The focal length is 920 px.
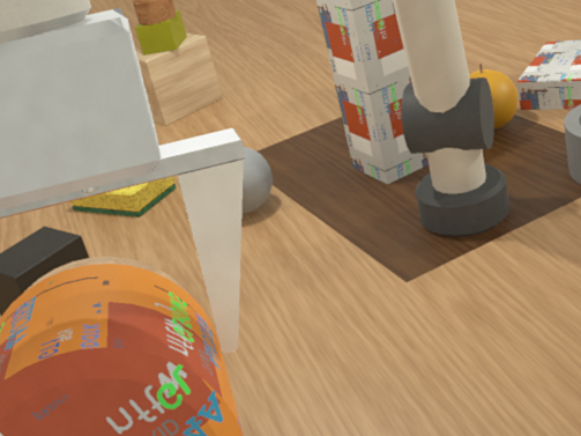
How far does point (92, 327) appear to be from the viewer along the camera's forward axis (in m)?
0.26

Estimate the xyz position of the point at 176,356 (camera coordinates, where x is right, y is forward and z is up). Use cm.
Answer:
(-3.2, 25.6, -3.8)

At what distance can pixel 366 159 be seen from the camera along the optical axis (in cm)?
91.2

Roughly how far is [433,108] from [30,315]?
0.51m

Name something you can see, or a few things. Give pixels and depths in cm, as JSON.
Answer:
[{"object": "jar", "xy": [101, 386], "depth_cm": 24.4}]

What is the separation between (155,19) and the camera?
1150mm

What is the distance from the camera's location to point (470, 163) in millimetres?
762

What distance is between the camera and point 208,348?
28.7 cm

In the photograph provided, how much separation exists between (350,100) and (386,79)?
0.05 metres

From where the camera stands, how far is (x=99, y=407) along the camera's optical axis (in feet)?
0.80

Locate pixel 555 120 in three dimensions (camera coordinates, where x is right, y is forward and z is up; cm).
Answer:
(27.3, 93.7, 10.0)

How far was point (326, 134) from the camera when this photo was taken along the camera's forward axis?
1.04 meters

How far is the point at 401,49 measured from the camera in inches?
33.61

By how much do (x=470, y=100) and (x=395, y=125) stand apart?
0.16 meters

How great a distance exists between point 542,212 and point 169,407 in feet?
1.94
